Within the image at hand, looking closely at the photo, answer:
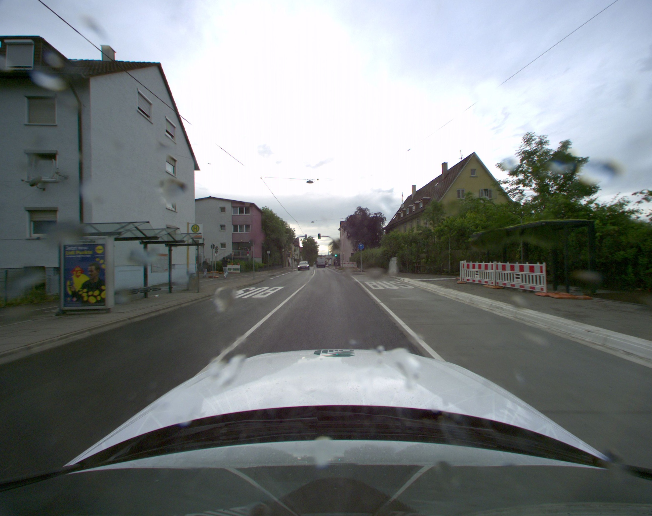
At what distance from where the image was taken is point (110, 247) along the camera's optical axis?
6.93 metres

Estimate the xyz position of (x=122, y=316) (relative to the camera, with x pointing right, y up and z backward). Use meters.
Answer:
(-5.46, -1.54, -6.40)

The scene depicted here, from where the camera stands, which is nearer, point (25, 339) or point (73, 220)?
point (25, 339)

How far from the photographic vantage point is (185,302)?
28.0 ft

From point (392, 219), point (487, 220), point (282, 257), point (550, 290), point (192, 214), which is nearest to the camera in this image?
point (550, 290)

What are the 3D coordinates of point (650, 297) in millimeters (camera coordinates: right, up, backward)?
(8708, -1110, -6639)

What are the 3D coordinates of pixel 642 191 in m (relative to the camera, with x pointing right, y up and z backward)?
(12.10, 2.47, -9.47)

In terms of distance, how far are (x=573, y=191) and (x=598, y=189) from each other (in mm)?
1737

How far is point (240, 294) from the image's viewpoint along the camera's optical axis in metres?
10.9

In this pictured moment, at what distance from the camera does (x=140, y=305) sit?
26.1ft

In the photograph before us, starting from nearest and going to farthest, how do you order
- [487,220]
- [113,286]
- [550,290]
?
[113,286]
[550,290]
[487,220]

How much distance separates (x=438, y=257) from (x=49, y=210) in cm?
2259

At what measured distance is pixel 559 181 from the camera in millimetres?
13230

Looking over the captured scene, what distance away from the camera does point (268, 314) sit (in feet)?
22.2

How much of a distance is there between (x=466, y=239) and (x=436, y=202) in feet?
30.8

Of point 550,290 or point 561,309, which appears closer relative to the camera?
point 561,309

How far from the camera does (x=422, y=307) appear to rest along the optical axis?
7.39 metres

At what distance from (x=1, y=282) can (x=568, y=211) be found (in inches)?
1027

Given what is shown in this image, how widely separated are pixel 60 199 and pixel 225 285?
27.3 ft

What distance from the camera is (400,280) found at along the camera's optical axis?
1615cm

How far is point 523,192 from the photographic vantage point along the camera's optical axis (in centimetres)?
1444

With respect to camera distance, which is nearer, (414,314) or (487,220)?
(414,314)

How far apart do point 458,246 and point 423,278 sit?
395cm
